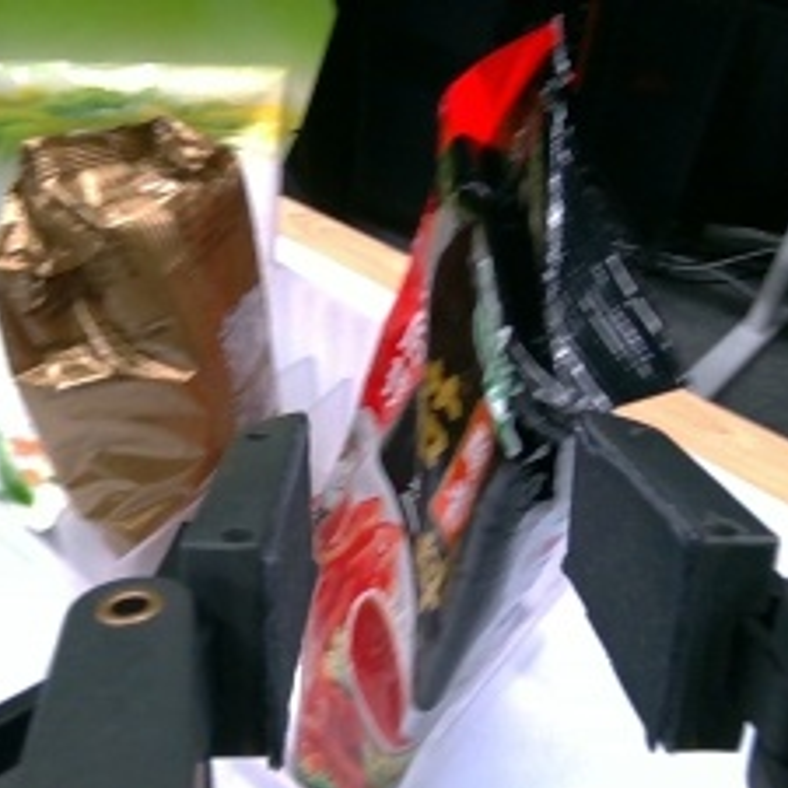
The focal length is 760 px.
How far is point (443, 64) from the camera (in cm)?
153.7
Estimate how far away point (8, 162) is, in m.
0.249
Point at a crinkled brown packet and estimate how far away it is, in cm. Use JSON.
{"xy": [127, 288], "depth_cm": 19.8}
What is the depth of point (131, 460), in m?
0.228
